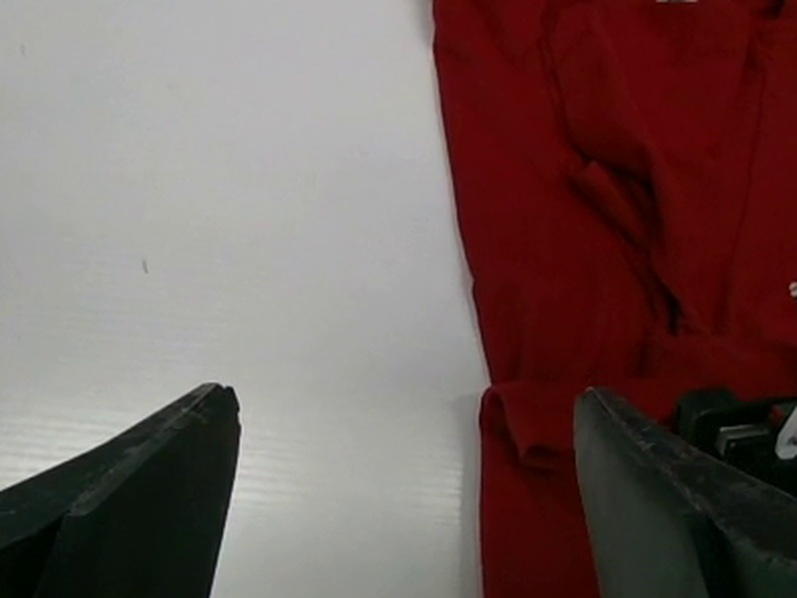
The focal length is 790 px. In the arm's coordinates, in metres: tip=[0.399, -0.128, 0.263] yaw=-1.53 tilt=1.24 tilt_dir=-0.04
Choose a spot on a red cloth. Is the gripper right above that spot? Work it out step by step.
Red cloth: at (655, 143)
Spot straight below the gripper: (313, 513)
Error right in the image ~ 0.174 m
Error up in the image ~ 0.196 m
Image right, in the arm's axes = (cos(yaw), sin(yaw)) = (cos(-1.53), sin(-1.53)) = (0.041, -0.999)
Image up, in the arm's axes = (-sin(yaw), cos(yaw)) = (0.999, 0.041)
Move = error right * image right + error up * image up = 0.174 * (0.041, -0.999) + 0.196 * (0.999, 0.041) = (0.203, -0.166) m
New position = tip + move = (0.399, -0.128) + (0.203, -0.166) = (0.602, -0.294) m
Length of the move = sqrt(0.203**2 + (-0.166)**2) = 0.262 m
Lined up (within 0.02 m)? 0.262 >= 0.02, so no
